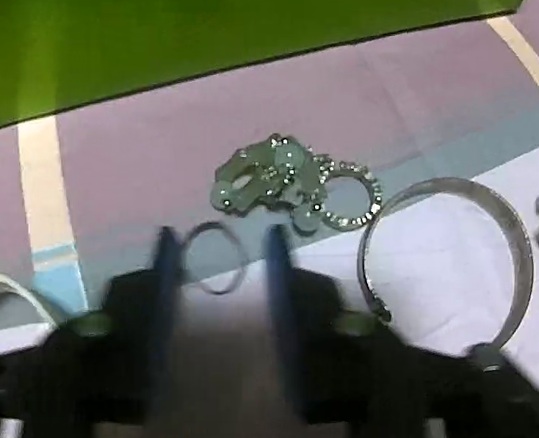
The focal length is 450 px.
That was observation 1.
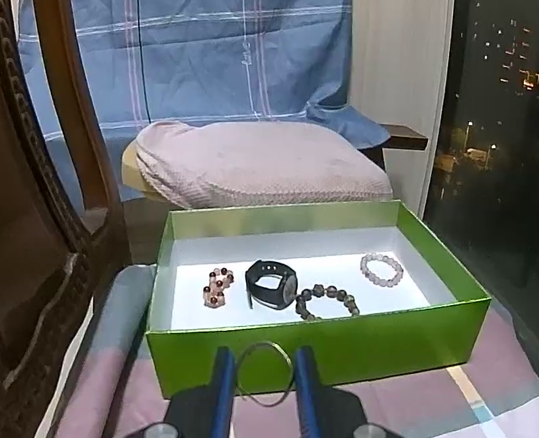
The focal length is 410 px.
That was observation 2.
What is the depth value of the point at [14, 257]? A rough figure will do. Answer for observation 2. 22 cm
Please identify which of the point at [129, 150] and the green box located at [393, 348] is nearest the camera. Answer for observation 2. The green box located at [393, 348]
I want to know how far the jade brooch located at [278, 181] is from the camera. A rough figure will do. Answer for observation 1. 13 cm
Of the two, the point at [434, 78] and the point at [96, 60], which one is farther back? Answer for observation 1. The point at [434, 78]
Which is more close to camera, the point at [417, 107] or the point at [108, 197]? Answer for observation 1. The point at [108, 197]
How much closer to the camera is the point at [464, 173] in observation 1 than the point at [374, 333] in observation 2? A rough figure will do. 14 cm
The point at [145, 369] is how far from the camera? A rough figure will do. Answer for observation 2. 32 cm
